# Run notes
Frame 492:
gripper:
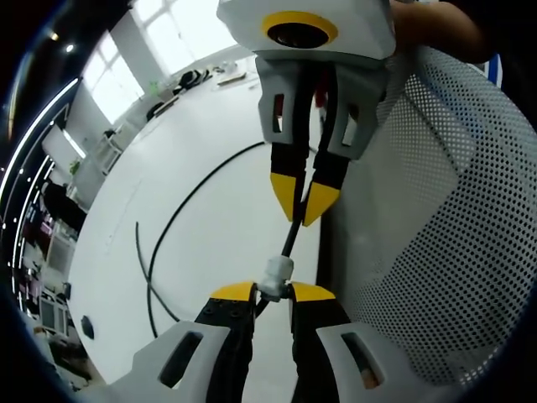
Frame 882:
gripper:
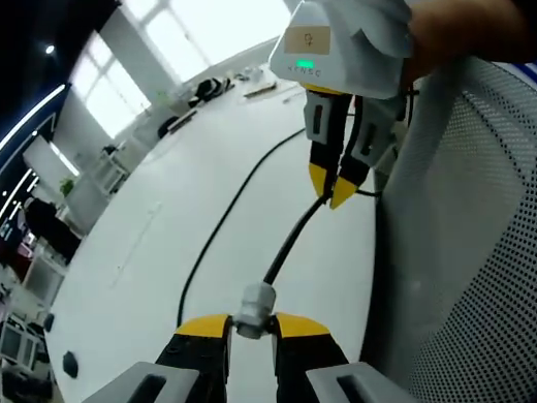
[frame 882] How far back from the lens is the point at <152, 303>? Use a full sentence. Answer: Along the camera's viewing axis, the point at <152, 303> is 33.9 cm out.
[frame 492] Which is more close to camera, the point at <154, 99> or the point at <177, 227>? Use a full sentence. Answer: For the point at <154, 99> versus the point at <177, 227>, closer to the camera is the point at <177, 227>.
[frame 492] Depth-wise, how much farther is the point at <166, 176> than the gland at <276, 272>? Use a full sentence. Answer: The front-to-back separation from the gland at <276, 272> back to the point at <166, 176> is 31.5 cm.
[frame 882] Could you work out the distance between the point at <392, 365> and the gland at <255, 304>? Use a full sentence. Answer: The actual distance between the point at <392, 365> and the gland at <255, 304> is close to 18.1 cm.
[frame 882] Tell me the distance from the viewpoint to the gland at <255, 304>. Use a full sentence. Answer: The estimated depth of the gland at <255, 304> from the camera is 10.8 cm.
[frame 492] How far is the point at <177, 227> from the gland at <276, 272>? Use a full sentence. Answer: Measured point to point, the point at <177, 227> and the gland at <276, 272> are 26.9 cm apart.
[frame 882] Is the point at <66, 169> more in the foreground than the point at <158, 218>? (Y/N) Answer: N.
